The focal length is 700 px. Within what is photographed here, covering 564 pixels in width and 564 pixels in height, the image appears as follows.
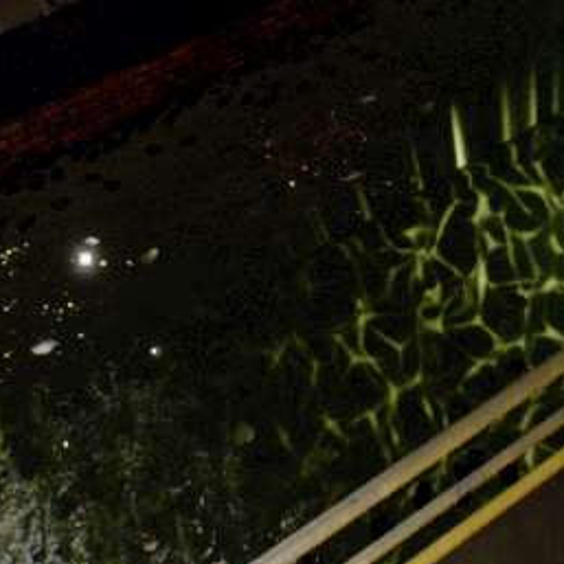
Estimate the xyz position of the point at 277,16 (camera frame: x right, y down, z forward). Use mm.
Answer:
(-23, -2422, 6254)

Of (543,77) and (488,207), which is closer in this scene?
(543,77)

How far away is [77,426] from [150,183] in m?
3.26

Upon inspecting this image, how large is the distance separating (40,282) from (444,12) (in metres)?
4.84

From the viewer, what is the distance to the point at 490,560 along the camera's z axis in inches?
105

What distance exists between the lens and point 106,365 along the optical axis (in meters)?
8.90

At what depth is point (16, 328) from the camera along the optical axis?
310 inches

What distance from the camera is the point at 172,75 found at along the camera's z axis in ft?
20.8

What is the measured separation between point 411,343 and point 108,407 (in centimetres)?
354

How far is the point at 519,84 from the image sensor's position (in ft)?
27.0

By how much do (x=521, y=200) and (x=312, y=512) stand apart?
4.53 meters

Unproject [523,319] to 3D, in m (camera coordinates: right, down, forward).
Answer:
(3.02, 0.46, 8.46)

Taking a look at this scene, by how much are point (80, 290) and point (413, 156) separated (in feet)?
13.0

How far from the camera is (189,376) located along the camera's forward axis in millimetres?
8955

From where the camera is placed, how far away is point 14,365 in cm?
828

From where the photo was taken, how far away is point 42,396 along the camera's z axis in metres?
8.84

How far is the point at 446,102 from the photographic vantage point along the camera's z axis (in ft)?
26.0

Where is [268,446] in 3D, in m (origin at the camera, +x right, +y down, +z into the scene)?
(-0.04, 1.82, 8.64)

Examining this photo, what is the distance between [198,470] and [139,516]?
2.42ft
